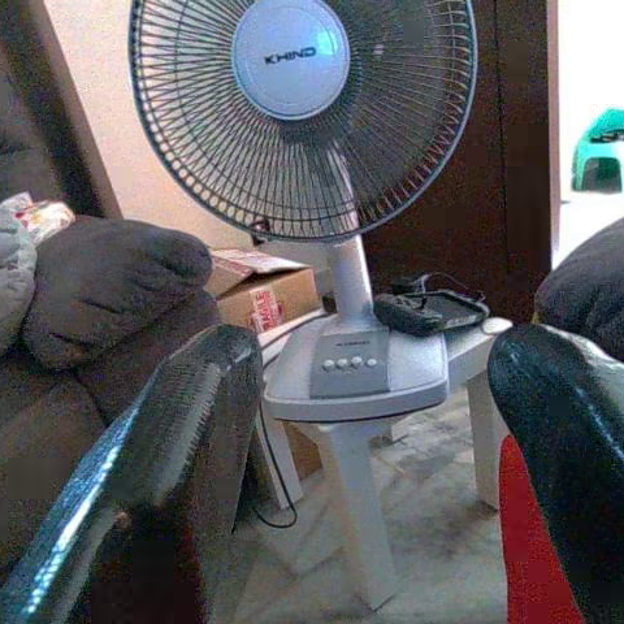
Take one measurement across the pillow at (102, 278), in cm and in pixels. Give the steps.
Actual size ≈ 25.6 cm
Edges: (22, 334), (172, 230)
Size in pixels = √((172 − 22)² + (334 − 230)²) = 183 px
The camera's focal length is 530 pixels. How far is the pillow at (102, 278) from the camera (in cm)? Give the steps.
Distance from the camera = focal length × actual size ÷ size in pixels = 530 × 25.6 ÷ 183 = 74.1 cm
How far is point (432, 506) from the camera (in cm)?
94.6
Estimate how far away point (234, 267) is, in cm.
100.5
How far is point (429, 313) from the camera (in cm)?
72.7
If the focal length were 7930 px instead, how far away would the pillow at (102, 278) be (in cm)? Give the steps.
Distance from the camera = focal length × actual size ÷ size in pixels = 7930 × 25.6 ÷ 183 = 1109.3 cm
